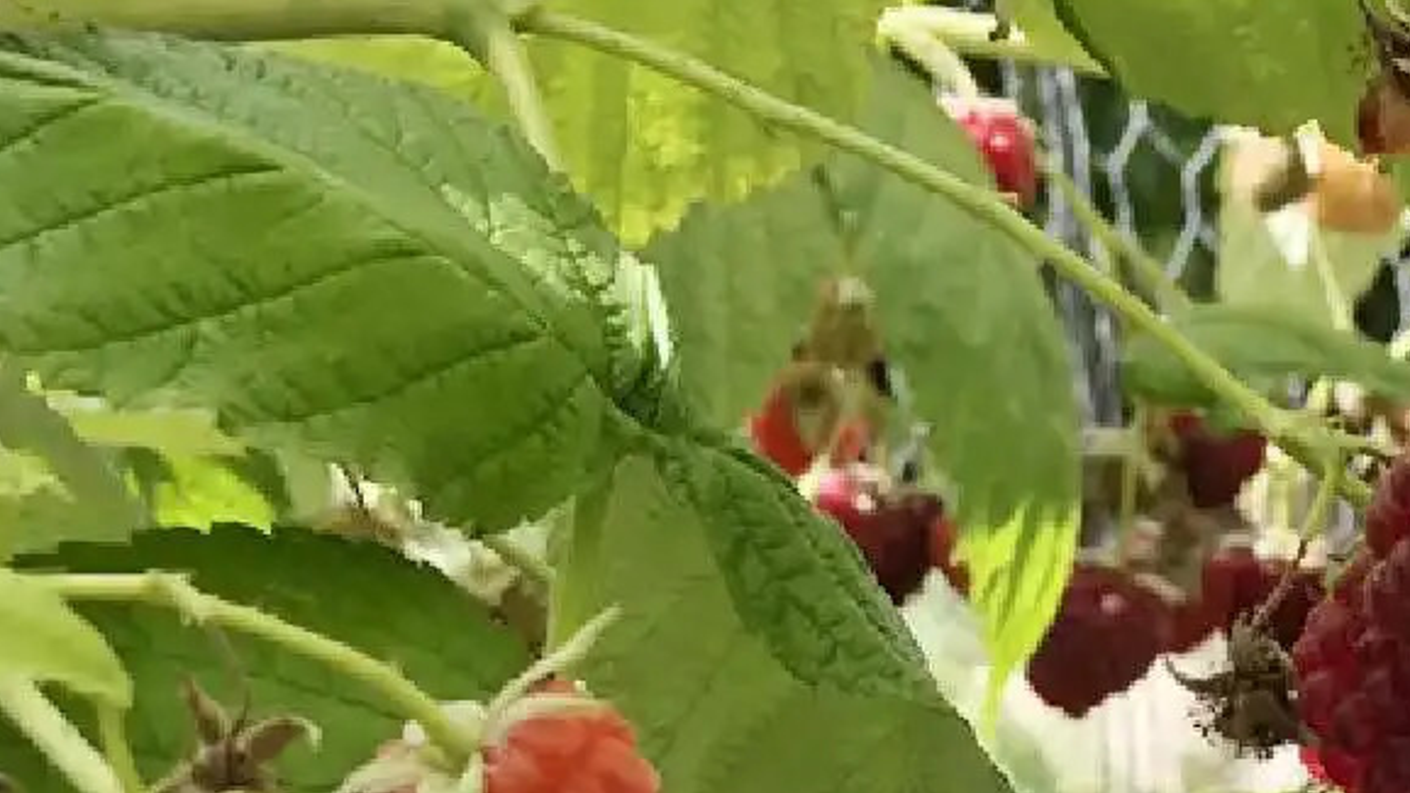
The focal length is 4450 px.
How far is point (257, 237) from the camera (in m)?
0.238
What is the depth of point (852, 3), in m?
0.338
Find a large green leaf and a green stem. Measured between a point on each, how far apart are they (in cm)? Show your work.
Large green leaf: at (820, 782), depth: about 28.8 cm
Green stem: at (974, 203), depth: about 26.9 cm
Difference in the image plane: about 3.6 cm
Depth difference = 28.8 - 26.9 = 1.9 cm
Total distance = sqrt(difference in the image plane^2 + depth difference^2) = sqrt(3.6^2 + 1.9^2) = 4.1 cm
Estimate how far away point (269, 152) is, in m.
0.239
